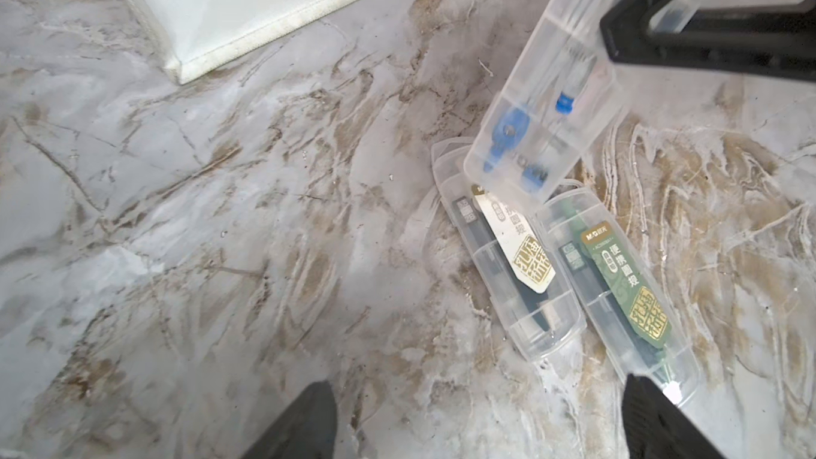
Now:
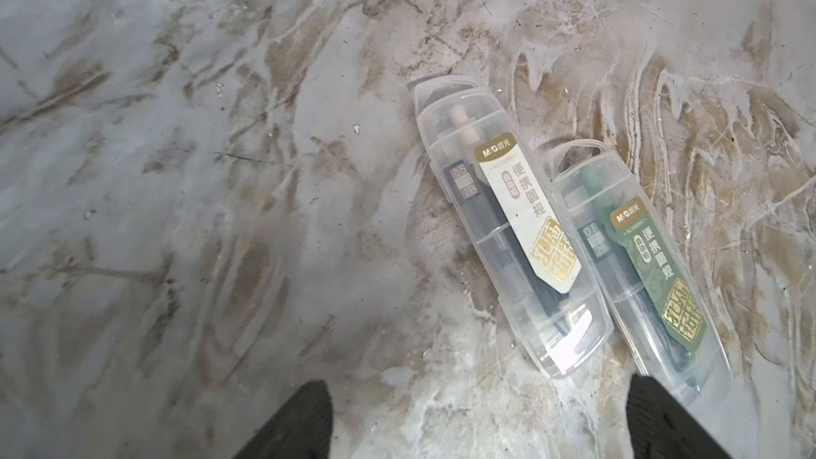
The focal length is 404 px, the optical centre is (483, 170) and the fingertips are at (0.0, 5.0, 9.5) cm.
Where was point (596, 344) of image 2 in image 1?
[570, 338]
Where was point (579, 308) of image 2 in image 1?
[556, 308]
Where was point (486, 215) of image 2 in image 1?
[482, 235]
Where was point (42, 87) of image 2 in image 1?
[205, 158]
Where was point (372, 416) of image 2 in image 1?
[393, 382]
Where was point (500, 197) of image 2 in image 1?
[490, 220]
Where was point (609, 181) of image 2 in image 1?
[582, 209]
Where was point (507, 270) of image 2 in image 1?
[498, 276]
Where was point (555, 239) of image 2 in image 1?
[533, 251]
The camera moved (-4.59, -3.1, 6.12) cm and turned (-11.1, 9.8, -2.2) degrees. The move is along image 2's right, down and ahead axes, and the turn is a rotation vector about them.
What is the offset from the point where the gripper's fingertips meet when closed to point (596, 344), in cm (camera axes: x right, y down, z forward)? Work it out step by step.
In image 1: (570, 338)
Lens distortion: small
With the camera's turn undone = (570, 338) rotated by (11.1, -9.8, 2.2) degrees = (492, 251)
Shift in x = 492 - 596 = -104 px
Pixels from centre = 492 - 483 = 9 px
Depth = (focal length × move right - pixels from centre × move ahead) / shift = (404 × (-4.59) - 9 × 6.12) / (-104) = (-1854.36 - 55.08) / (-104) = -1909.44 / (-104) = 18.4 cm
Right of the camera ≈ 5.1 cm
Down from the camera ≈ 7.4 cm
Offset = (right, down, depth) - fingertips = (5.1, 7.4, 18.4) - (0.0, 5.0, 9.5) = (5.1, 2.4, 8.9) cm
Between the fingers? no
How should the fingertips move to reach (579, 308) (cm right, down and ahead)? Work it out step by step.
In image 1: (556, 308)
Lens distortion: small
With the camera's turn undone = (556, 308) rotated by (11.1, -9.8, 2.2) degrees = (481, 225)
Shift in x = 481 - 579 = -98 px
Pixels from centre = 481 - 483 = -2 px
Depth = (focal length × move right - pixels from centre × move ahead) / shift = (404 × (-4.59) - (-2) × 6.12) / (-98) = (-1854.36 - (-12.24)) / (-98) = -1842.12 / (-98) = 18.8 cm
Right of the camera ≈ 4.5 cm
Down from the camera ≈ 6.0 cm
Offset = (right, down, depth) - fingertips = (4.5, 6.0, 18.8) - (0.0, 5.0, 9.5) = (4.5, 1.0, 9.3) cm
Between the fingers? no
